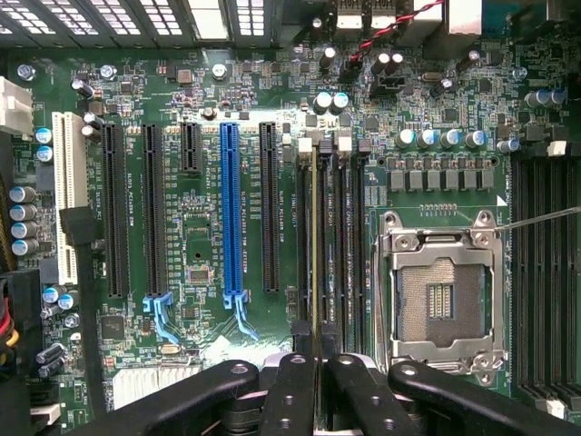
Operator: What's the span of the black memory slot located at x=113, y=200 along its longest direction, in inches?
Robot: 3.5
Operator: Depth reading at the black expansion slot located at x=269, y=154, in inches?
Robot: 7.5
